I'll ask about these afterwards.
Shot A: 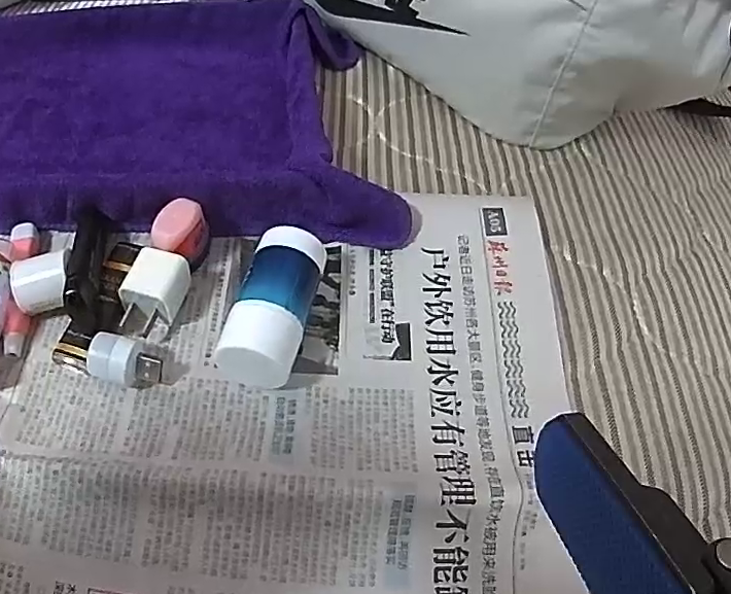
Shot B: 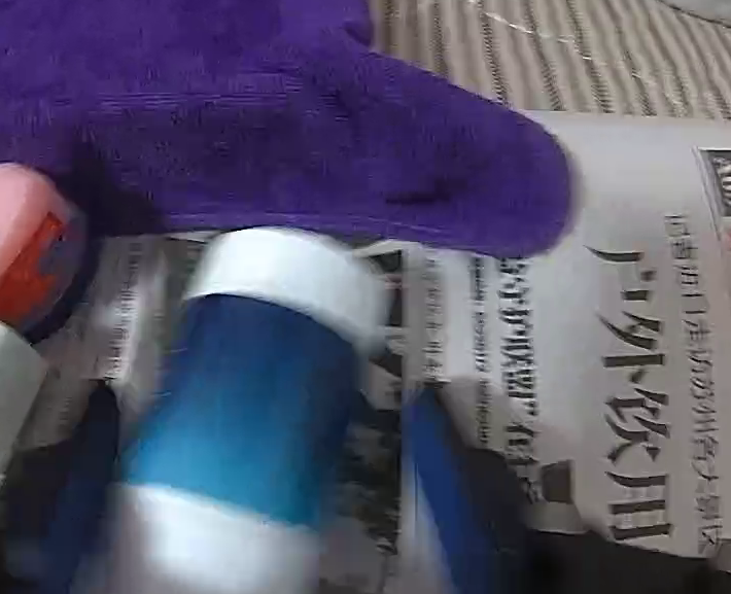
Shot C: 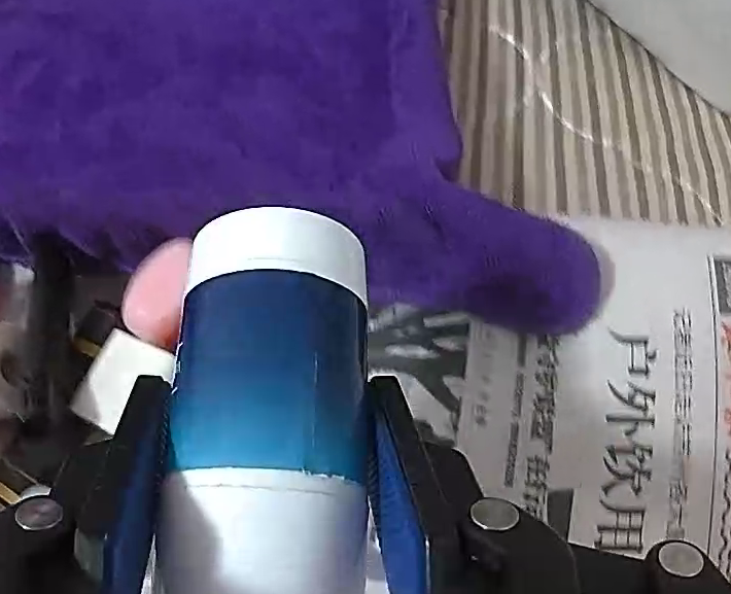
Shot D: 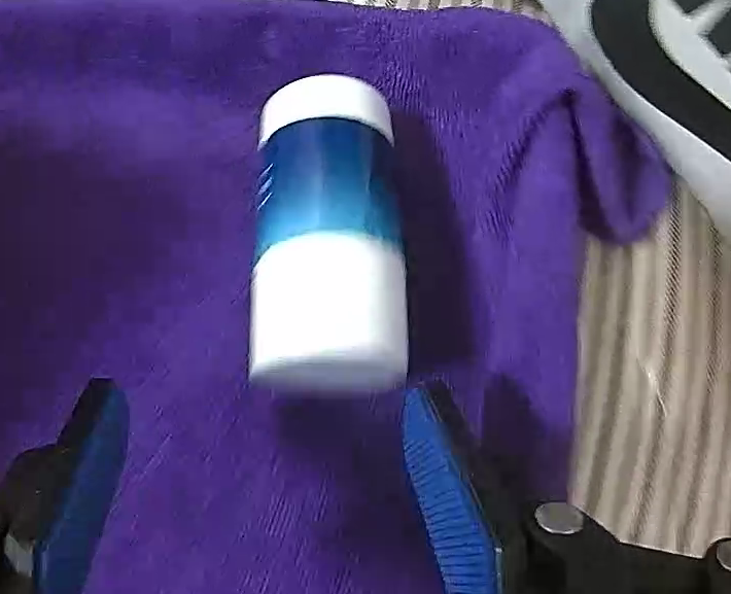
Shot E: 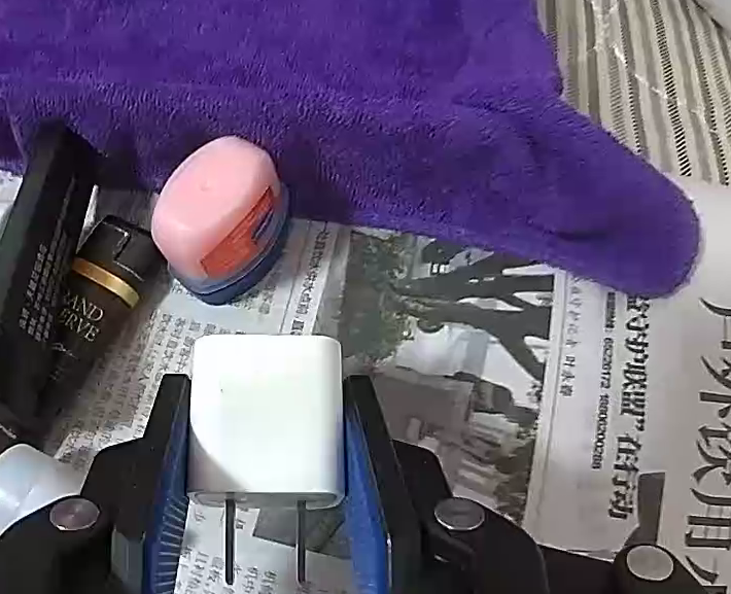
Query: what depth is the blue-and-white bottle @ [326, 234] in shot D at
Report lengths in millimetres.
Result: Estimated at 141 mm.
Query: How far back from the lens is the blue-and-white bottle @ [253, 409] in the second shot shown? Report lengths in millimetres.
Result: Around 97 mm.
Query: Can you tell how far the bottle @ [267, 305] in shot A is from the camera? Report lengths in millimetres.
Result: Depth: 285 mm.
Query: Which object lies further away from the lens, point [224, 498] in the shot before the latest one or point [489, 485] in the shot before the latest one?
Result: Probably point [224, 498] in the shot before the latest one.
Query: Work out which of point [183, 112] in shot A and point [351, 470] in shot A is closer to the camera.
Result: point [351, 470] in shot A
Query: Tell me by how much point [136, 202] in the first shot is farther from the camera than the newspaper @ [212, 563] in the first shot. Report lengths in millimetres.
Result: Depth difference is 86 mm.
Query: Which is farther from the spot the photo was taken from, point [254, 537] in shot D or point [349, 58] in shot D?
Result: Point [349, 58] in shot D, it's more distant.
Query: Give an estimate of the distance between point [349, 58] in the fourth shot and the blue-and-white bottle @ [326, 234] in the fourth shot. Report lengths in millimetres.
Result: I'd say 63 mm.
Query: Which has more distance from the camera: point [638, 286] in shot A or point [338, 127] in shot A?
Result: Point [338, 127] in shot A, I'd say.
